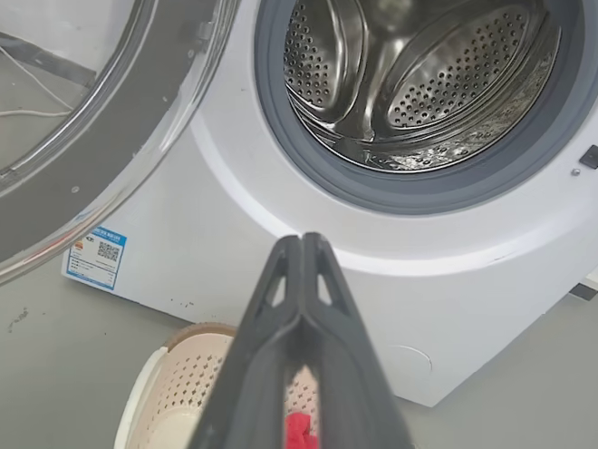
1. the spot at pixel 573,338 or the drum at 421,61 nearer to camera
the drum at 421,61
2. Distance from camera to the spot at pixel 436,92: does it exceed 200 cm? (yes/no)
no
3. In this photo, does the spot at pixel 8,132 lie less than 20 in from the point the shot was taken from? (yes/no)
yes
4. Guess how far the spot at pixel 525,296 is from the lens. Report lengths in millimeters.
557 mm
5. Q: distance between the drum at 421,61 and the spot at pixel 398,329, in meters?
0.465 m
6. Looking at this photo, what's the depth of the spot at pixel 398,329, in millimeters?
620 mm
